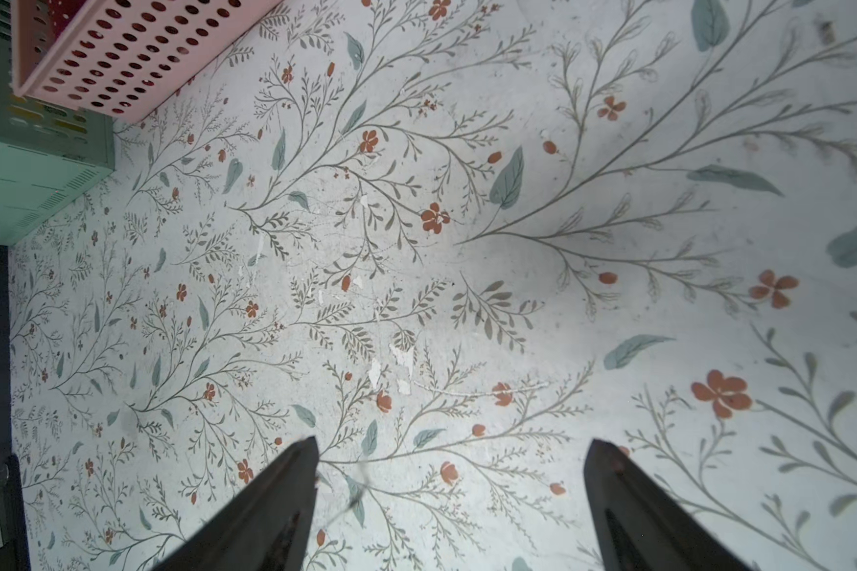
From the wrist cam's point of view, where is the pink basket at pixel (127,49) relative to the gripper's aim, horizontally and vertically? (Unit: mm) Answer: left 284 and up 123
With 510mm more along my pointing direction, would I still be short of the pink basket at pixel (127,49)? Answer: no
